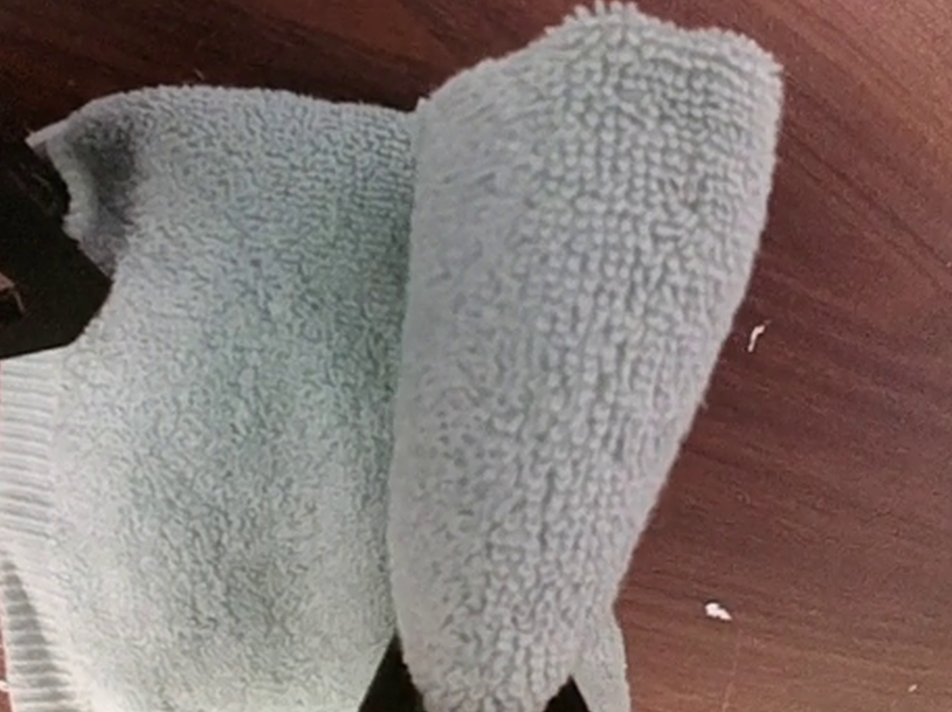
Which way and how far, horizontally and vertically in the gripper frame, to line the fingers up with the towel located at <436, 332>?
left 0.2 in; up 1.9 in
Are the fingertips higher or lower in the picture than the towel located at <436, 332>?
lower
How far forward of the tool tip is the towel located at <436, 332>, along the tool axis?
0.3 in
